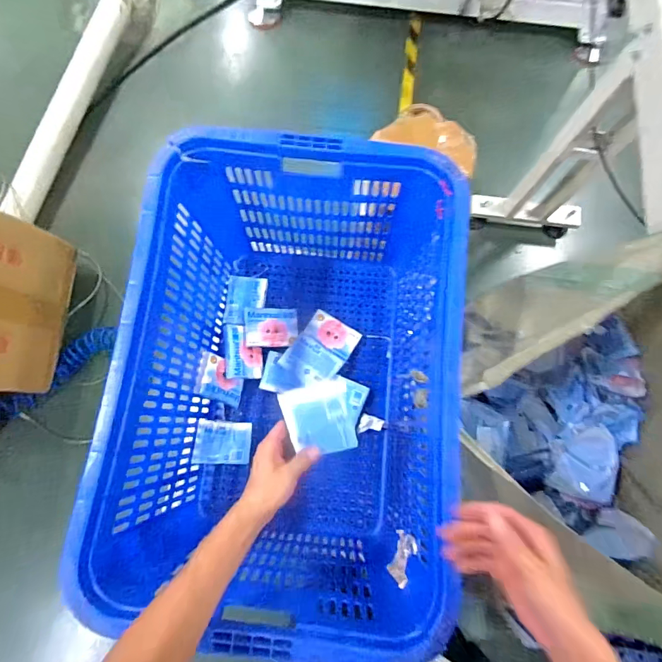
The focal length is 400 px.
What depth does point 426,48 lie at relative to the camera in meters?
2.198

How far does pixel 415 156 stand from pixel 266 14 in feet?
7.241

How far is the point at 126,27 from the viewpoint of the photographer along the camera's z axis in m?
2.045

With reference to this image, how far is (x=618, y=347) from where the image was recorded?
78.4cm

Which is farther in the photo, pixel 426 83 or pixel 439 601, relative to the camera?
pixel 426 83

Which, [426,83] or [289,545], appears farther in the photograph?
[426,83]

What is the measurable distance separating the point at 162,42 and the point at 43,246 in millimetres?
1436

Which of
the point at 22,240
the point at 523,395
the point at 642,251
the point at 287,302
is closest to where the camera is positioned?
the point at 642,251

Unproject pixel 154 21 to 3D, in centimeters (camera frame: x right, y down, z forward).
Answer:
(-94.9, -166.2, 214.5)

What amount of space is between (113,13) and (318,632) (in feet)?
8.833

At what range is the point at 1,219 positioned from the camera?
4.460ft

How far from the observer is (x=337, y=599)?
59.6cm

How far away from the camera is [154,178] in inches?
25.97

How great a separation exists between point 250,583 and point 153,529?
0.686ft

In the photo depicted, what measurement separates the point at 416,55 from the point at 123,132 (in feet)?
5.227

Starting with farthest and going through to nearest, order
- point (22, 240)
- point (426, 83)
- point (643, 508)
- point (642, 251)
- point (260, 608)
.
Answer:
1. point (426, 83)
2. point (22, 240)
3. point (643, 508)
4. point (642, 251)
5. point (260, 608)

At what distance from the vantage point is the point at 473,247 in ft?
6.008

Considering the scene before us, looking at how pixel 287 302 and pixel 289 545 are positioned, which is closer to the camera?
pixel 289 545

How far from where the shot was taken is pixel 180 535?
78.7 cm

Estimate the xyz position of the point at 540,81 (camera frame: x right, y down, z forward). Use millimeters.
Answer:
(1167, -1389, 2224)

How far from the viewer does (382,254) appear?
97.2 cm

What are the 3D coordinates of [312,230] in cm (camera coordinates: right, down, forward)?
(-4.1, -22.6, 90.1)

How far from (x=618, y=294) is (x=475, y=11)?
2.297 m
